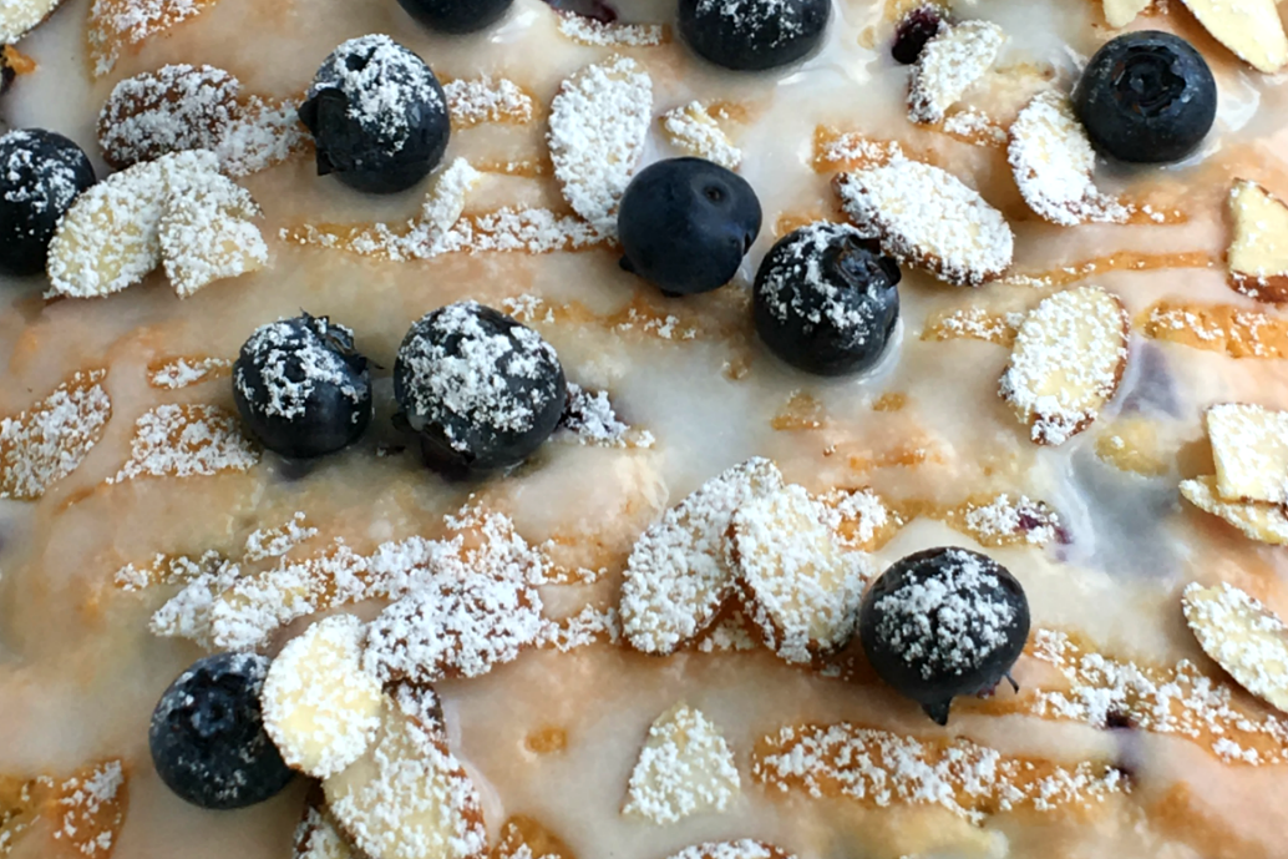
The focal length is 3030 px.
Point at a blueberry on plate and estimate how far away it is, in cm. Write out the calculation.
Position in the image: (944, 625)
Opposite edges: (865, 656), (1024, 592)
Size in pixels = sqrt((1024 - 865)^2 + (656 - 592)^2) = 171 px
Real size ≈ 1.8 cm
Depth = focal length * real size / size in pixels = 3030 * 1.8 / 171 = 31.9 cm
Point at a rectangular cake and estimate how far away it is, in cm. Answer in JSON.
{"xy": [618, 466], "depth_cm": 33.2}
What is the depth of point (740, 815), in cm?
31.7
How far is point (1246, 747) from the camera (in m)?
0.321
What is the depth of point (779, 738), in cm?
31.9
